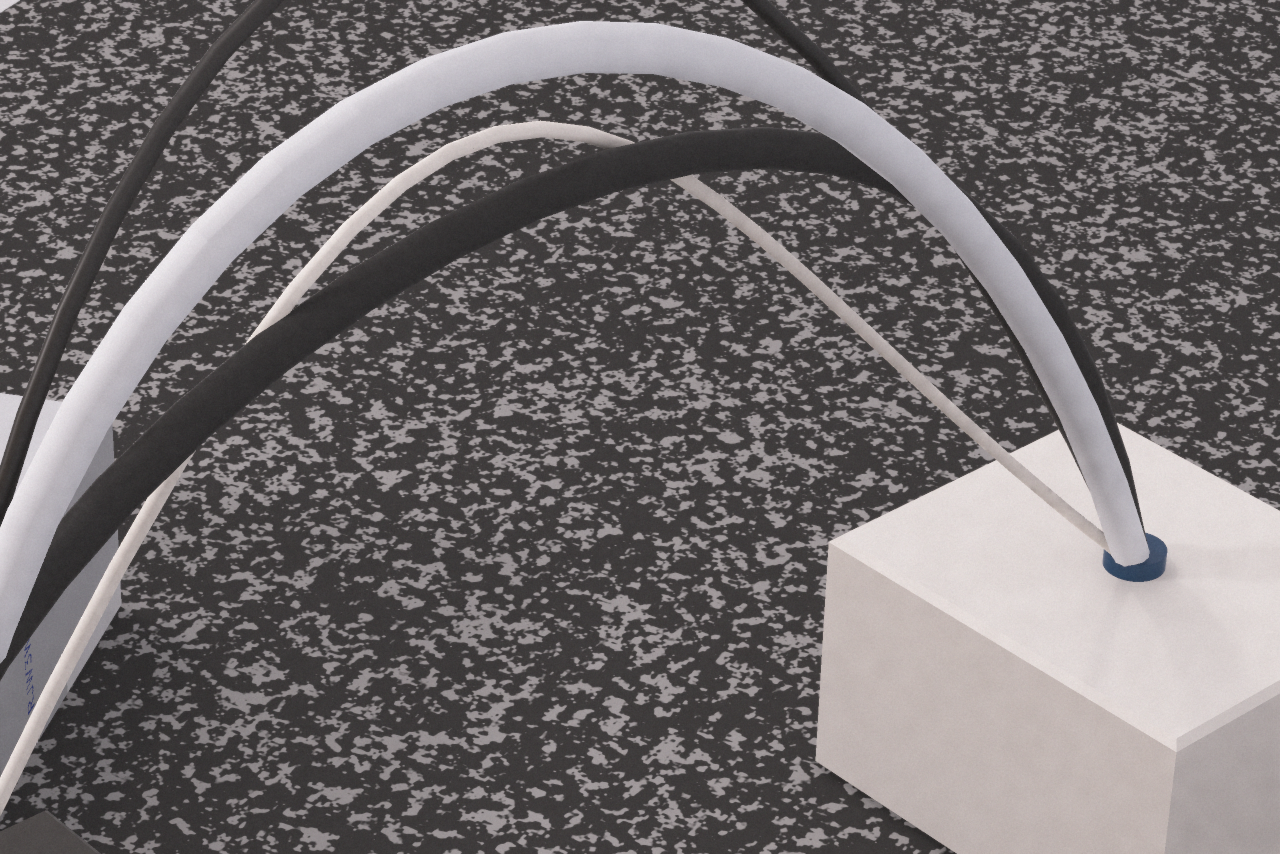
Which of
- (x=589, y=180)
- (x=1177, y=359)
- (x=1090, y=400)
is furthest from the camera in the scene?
(x=1177, y=359)

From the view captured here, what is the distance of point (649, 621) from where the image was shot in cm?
110.3

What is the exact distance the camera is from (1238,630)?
978 mm

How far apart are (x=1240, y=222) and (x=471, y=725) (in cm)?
37.9

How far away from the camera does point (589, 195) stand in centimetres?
78.7

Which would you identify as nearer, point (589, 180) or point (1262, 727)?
point (589, 180)

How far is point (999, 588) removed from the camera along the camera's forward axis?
991 mm

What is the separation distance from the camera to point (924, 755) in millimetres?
1010

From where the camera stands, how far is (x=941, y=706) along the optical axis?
1.00 m

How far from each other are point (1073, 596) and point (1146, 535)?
2.9 centimetres

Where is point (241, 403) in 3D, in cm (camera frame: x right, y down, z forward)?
(-7.3, -0.4, 72.7)

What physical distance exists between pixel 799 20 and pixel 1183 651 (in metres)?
0.51

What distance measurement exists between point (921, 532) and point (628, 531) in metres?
0.15

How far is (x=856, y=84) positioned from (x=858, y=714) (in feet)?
1.36

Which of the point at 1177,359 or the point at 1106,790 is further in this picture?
the point at 1177,359

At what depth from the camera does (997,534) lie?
3.320 feet

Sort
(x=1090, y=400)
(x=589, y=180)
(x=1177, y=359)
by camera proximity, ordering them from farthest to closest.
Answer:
(x=1177, y=359), (x=1090, y=400), (x=589, y=180)

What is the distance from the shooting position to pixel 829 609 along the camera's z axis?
1020 millimetres

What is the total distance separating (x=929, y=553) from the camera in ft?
3.29

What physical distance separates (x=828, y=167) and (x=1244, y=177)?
1.686 feet

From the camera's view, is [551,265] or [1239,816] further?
[551,265]

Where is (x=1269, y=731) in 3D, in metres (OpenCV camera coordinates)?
(0.152, 0.074, 0.963)

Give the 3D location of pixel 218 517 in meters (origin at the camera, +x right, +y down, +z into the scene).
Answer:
(-0.121, 0.026, 1.143)
